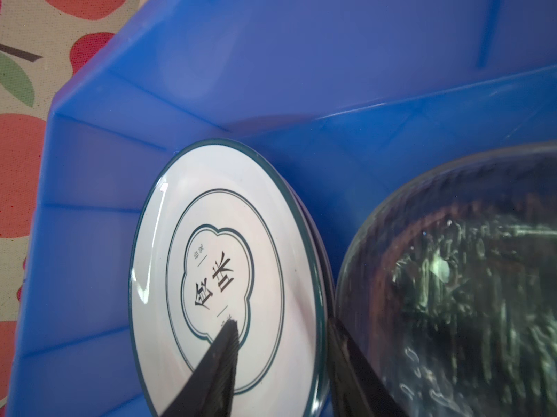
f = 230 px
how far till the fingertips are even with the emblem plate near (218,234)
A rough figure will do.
About 3in

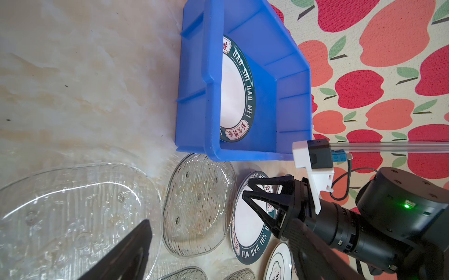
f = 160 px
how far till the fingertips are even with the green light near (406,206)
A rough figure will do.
About 2in

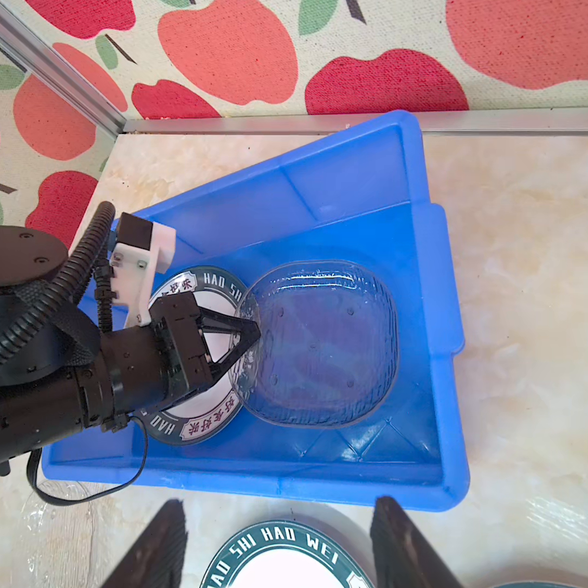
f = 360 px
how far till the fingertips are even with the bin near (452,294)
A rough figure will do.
About 5in

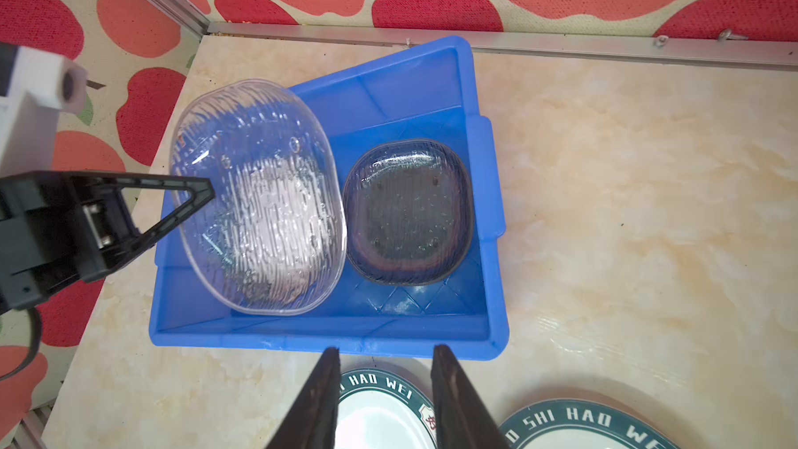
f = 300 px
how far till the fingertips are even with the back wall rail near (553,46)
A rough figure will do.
About 12in

